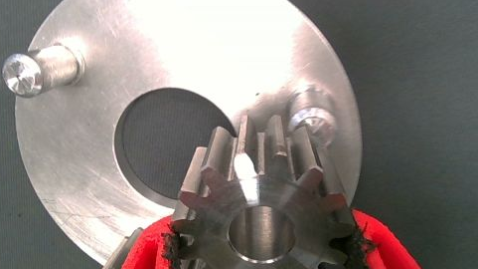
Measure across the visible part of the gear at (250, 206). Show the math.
Physical span ≈ 3.7 cm
Edge pixels: (181, 203), (347, 211)
Span in pixels = sqrt((347 - 181)^2 + (211 - 203)^2) = 166 px
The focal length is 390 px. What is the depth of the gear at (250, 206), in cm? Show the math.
Distance = focal length * physical span / span in pixels = 390 * 3.7 / 166 = 8.7 cm
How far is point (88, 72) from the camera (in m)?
0.148
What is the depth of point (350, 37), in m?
0.131
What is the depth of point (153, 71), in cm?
14.3
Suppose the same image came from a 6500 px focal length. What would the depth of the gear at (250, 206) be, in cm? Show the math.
Distance = focal length * physical span / span in pixels = 6500 * 3.7 / 166 = 144.9 cm
